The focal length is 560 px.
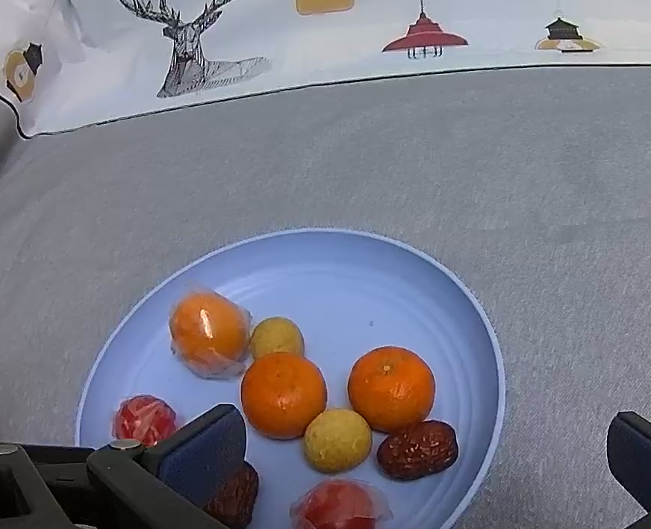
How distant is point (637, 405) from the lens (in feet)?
0.699

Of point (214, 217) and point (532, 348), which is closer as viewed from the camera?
point (532, 348)

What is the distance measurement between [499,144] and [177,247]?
0.762 feet

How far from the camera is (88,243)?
15.52 inches

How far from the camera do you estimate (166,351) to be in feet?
0.967

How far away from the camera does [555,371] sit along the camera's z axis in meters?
0.237

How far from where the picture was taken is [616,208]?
304 mm

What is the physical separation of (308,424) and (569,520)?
4.53 inches

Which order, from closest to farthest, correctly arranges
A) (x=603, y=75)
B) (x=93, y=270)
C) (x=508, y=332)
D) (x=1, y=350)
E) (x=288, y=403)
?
(x=288, y=403), (x=508, y=332), (x=1, y=350), (x=93, y=270), (x=603, y=75)

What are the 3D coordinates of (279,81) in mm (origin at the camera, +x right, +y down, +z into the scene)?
(-48, -173, 515)

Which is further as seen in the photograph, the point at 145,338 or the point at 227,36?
the point at 227,36

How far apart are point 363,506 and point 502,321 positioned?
0.120 m

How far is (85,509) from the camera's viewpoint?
84 millimetres

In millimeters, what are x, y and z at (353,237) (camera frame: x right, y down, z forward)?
(15, -15, 300)

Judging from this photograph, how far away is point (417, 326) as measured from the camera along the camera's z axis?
272mm

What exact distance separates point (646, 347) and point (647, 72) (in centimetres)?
30.8

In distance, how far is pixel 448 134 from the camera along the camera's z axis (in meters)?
0.394

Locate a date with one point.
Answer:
(234, 495)
